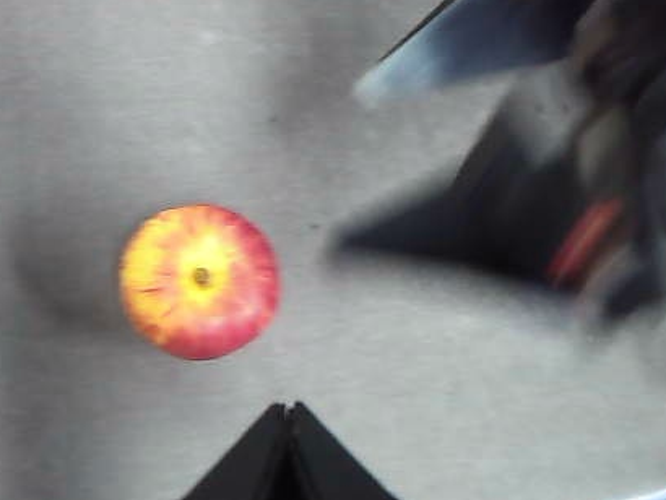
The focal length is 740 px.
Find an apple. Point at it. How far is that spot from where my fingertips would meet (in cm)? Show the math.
Where the fingertips would meet: pixel (292, 455), depth ≈ 12.3 cm
Apple: pixel (197, 268), depth ≈ 31.6 cm
Forward = object depth - fingertip depth = 31.6 - 12.3 = 19.3 cm
Right of the fingertips ≈ -3.9 cm
Down from the fingertips ≈ -3.4 cm
Straight-line distance = √(forward² + right² + down²) = √(19.3² + (-3.9)² + (-3.4)²) = 20.0 cm
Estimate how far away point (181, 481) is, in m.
0.358
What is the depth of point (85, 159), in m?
0.402
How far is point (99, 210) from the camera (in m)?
0.394
